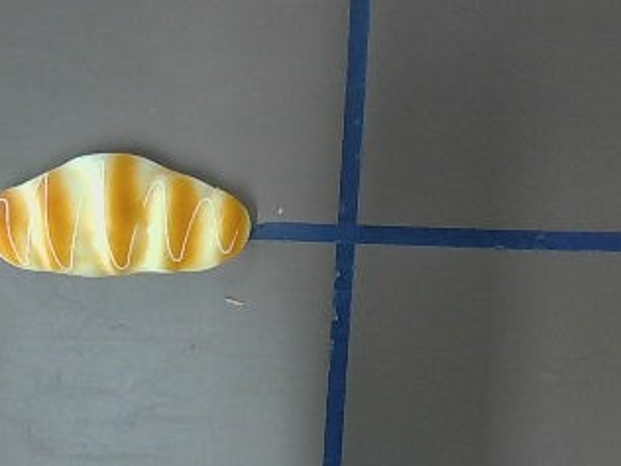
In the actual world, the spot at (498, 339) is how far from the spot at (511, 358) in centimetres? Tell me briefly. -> Looks like 1.3 cm.
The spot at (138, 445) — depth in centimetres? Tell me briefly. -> It's roughly 49.5 cm from the lens.
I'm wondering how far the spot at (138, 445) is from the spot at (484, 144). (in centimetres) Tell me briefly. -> The distance is about 24.4 cm.
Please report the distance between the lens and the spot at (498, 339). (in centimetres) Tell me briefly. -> Around 49.6 cm.
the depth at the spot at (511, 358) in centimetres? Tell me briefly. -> Its depth is about 49.8 cm.
